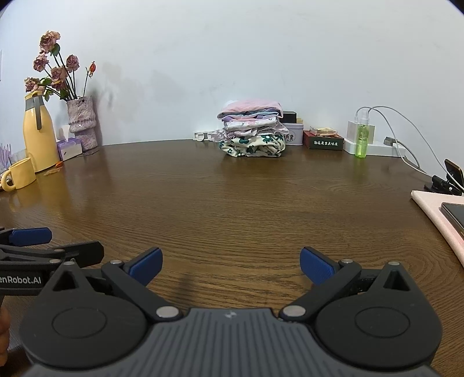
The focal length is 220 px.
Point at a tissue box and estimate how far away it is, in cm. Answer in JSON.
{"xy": [71, 148], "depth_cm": 68.3}
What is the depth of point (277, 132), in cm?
46.4
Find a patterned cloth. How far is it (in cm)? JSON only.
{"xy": [261, 146], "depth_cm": 48.7}
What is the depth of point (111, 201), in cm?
33.6
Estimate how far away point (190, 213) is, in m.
0.292
